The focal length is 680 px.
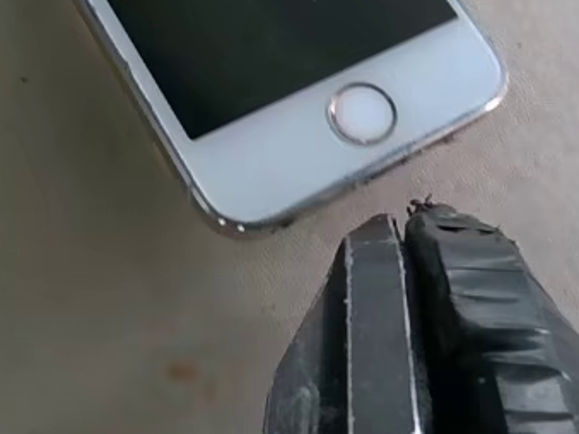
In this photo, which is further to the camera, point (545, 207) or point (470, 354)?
point (545, 207)

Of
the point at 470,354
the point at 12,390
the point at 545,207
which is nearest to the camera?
the point at 470,354

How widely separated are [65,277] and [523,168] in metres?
0.080

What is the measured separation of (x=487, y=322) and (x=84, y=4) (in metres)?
0.079

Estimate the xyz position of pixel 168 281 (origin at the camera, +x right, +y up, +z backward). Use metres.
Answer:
(-0.018, -0.010, -0.105)

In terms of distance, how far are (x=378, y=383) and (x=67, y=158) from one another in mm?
66

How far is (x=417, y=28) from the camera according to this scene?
0.118m

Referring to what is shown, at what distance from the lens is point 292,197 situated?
0.343 ft

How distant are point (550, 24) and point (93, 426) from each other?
0.111 meters

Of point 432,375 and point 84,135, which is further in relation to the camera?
point 84,135

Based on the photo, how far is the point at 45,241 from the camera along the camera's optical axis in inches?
4.10

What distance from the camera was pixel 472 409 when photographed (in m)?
0.061

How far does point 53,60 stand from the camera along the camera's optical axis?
108mm

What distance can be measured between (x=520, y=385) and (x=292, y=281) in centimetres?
5.1

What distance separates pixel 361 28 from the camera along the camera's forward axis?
114 mm

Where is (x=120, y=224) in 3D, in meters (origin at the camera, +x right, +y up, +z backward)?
(-0.026, -0.001, -0.105)

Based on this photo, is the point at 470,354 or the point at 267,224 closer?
the point at 470,354

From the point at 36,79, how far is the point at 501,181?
8.0cm

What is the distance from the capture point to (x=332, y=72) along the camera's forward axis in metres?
0.110

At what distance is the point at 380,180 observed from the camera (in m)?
0.113

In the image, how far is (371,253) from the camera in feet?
0.263

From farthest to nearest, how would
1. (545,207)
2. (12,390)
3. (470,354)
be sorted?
(545,207), (12,390), (470,354)

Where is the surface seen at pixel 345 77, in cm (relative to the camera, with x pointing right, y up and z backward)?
(0.9, 2.3, -11.0)
